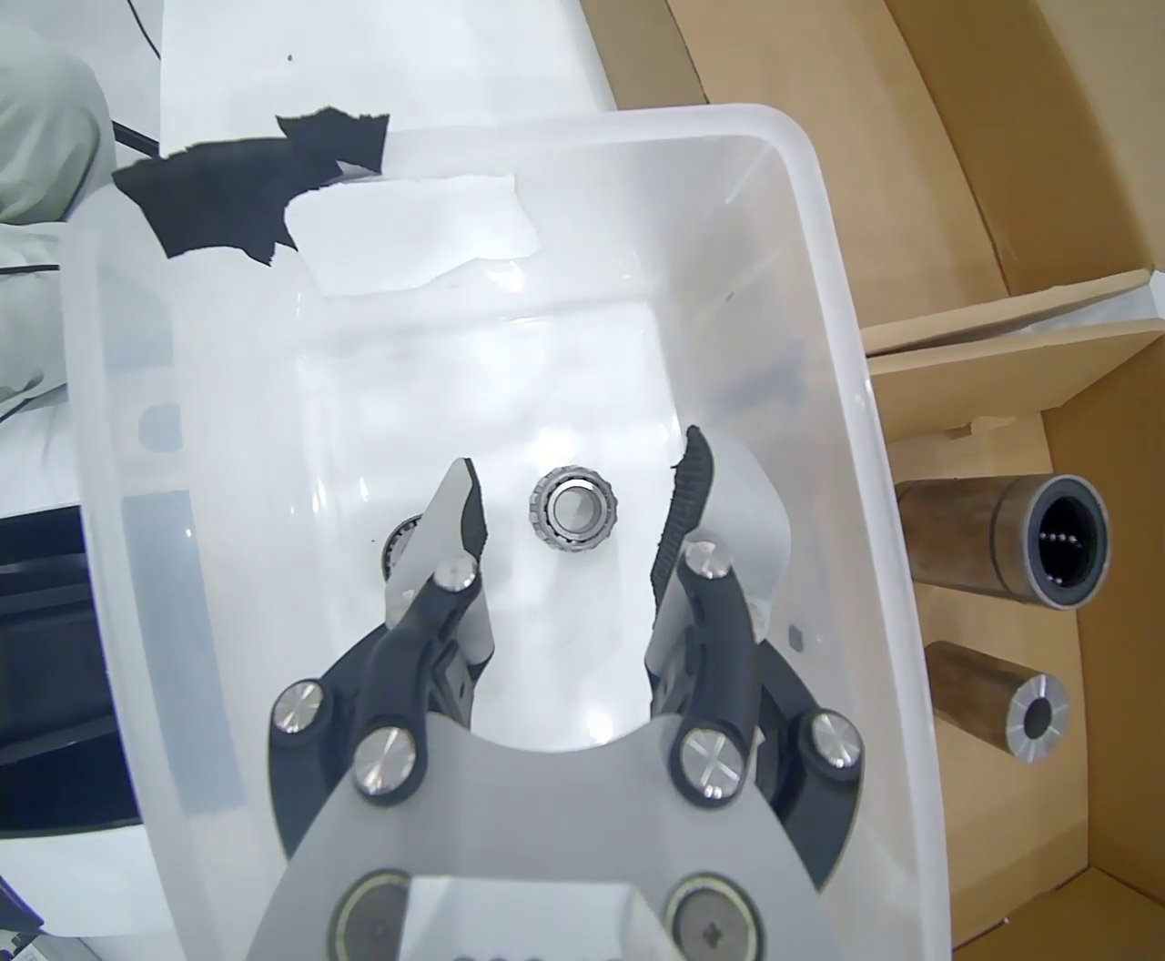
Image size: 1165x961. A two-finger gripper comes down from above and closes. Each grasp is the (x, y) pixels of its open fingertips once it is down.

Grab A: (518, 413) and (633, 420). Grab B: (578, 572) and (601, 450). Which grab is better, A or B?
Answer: B

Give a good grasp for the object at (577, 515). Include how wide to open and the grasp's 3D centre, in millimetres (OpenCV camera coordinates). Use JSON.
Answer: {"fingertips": [[533, 592], [607, 426]], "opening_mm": 81, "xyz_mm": [1, 19, 194]}

